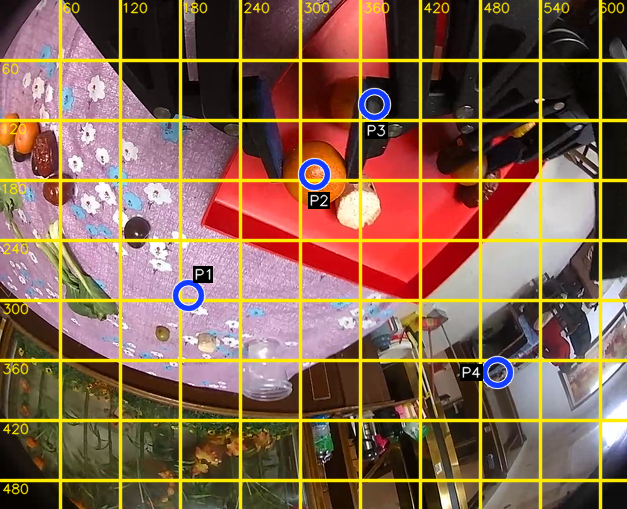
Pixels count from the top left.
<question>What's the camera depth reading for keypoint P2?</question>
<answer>The depth is 105 millimetres.</answer>
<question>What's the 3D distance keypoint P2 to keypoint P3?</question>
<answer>It's about 45 millimetres.</answer>
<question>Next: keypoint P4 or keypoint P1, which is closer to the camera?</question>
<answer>Keypoint P1.</answer>
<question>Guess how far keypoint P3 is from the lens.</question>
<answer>Somewhere near 68 millimetres.</answer>
